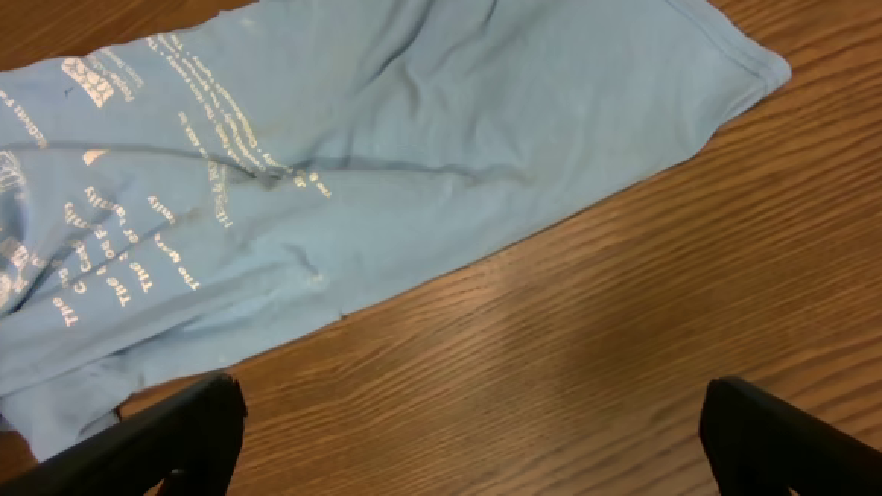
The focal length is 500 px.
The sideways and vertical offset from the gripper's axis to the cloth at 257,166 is 5.6 inches to the left and 1.3 inches down.
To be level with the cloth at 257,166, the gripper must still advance 9.4 inches.
